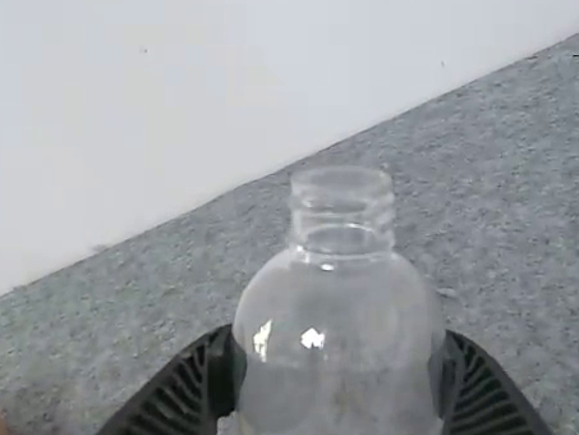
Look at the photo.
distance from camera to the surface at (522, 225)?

34.9 centimetres.

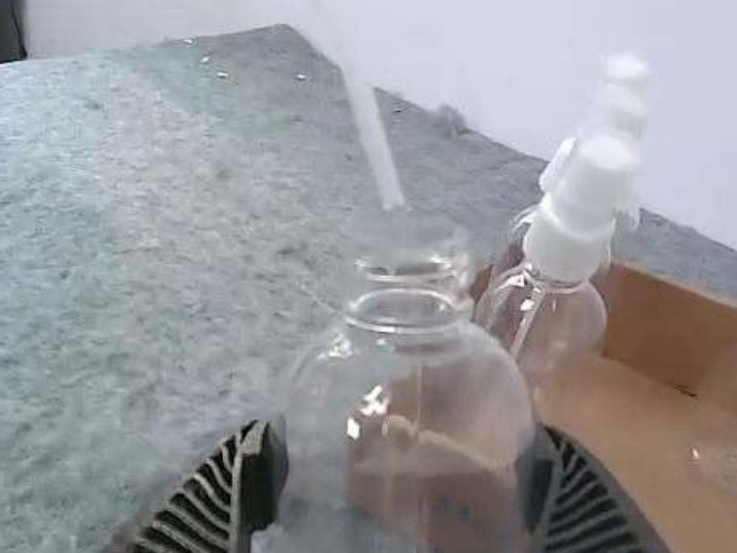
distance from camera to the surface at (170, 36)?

90.7 centimetres.

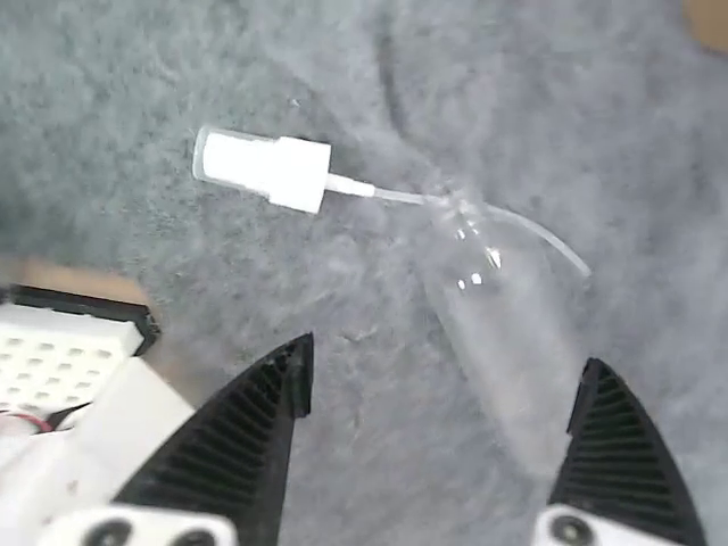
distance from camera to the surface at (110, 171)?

18.3 centimetres.

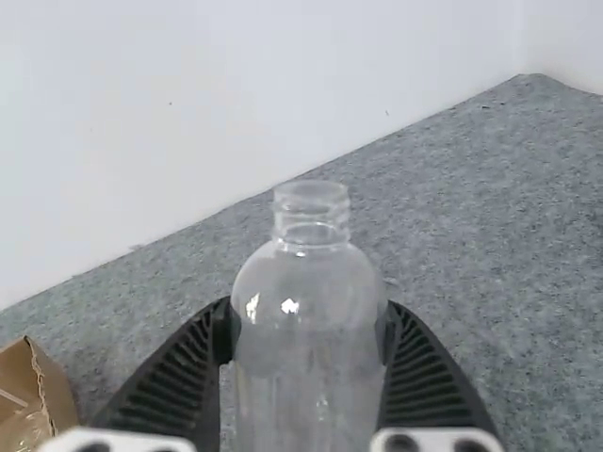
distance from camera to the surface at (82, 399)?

32.2 centimetres.

